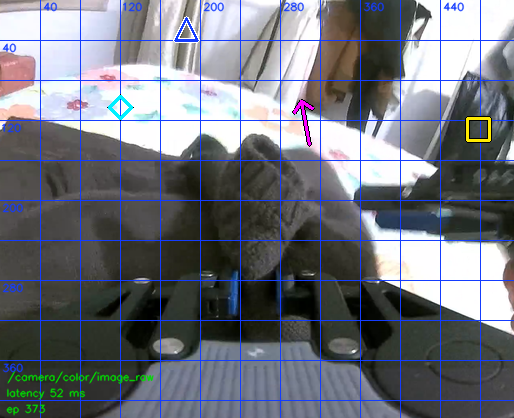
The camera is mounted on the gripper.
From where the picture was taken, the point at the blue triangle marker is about one hundred thirteen centimetres away.
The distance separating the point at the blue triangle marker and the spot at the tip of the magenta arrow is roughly sixty-one centimetres.
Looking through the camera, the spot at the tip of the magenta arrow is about one hundred nine centimetres away.
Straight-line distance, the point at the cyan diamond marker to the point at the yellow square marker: one hundred thirty-two centimetres.
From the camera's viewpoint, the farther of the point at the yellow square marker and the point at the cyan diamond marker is the point at the yellow square marker.
